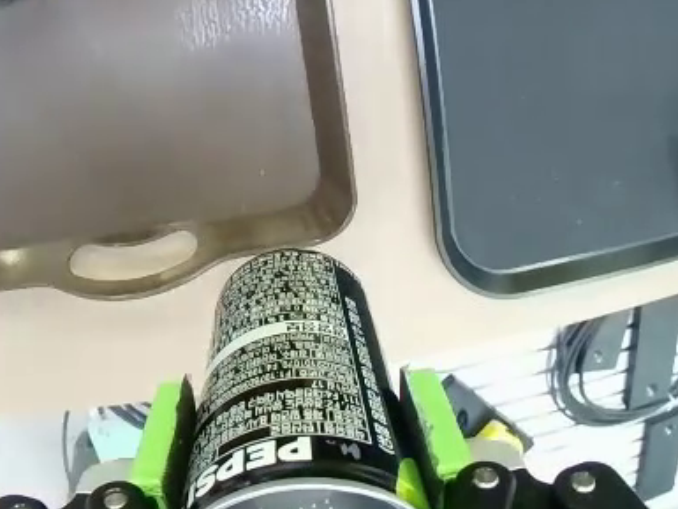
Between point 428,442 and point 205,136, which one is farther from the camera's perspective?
point 205,136

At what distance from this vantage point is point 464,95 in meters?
0.38

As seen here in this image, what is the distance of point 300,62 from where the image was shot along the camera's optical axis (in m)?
0.36

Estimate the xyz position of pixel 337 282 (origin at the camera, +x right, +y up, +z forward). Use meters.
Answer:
(0.000, -0.008, 0.182)

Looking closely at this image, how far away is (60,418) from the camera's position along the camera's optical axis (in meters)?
0.61

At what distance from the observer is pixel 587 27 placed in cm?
37.3

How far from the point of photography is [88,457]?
2.065 feet

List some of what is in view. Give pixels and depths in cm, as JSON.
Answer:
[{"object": "can", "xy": [284, 372], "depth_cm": 13.5}]

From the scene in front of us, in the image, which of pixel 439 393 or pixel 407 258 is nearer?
pixel 439 393

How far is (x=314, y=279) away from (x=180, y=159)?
0.729 feet

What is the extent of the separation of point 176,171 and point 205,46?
78 mm

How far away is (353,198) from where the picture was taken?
0.38 metres

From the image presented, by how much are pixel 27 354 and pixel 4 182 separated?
13.0 centimetres

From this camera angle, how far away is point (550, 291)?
443mm

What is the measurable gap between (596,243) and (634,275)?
0.150 feet

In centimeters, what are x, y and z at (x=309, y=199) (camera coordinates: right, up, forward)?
(-1.8, 3.4, 39.4)

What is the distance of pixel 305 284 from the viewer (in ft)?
0.58

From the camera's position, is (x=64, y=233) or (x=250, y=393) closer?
(x=250, y=393)
